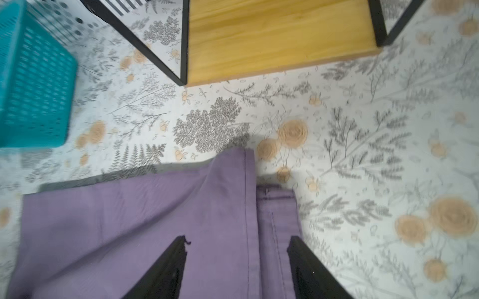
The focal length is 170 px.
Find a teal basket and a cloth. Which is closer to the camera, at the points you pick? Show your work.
Teal basket: pixel (50, 85), depth ≈ 32.1 cm
Cloth: pixel (97, 232), depth ≈ 28.5 cm
Depths: 28.5 < 32.1
Answer: cloth
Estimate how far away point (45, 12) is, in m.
0.363
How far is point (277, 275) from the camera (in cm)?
19.9
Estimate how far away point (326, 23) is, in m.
0.235
